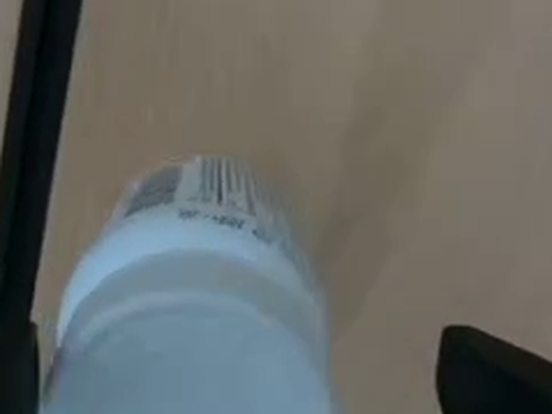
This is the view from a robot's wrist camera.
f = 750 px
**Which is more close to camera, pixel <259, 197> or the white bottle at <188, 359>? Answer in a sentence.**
Comparing pixel <259, 197> and the white bottle at <188, 359>, the smaller distance from the camera belongs to the white bottle at <188, 359>.

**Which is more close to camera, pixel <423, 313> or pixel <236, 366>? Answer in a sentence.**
Comparing pixel <423, 313> and pixel <236, 366>, the smaller distance from the camera belongs to pixel <236, 366>.

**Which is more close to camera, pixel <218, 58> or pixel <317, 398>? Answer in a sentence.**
Comparing pixel <218, 58> and pixel <317, 398>, the smaller distance from the camera belongs to pixel <317, 398>.

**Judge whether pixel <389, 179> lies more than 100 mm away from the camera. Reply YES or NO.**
YES.

